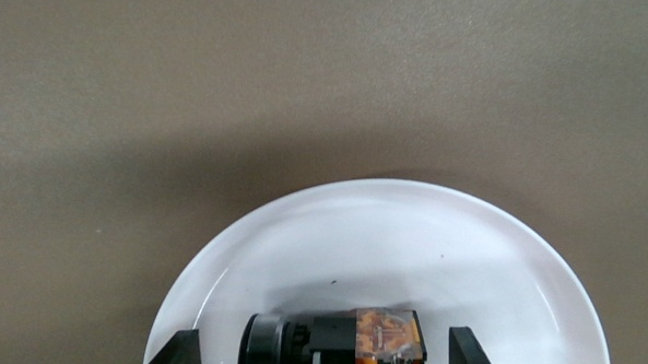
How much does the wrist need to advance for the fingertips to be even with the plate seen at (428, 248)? 0.9 cm along the approach axis.
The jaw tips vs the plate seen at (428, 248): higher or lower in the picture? In the picture, the jaw tips appear lower than the plate seen at (428, 248).
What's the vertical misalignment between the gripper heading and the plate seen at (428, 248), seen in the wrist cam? Go 3.2 cm up.
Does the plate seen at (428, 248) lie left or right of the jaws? Right, as far as I can tell.
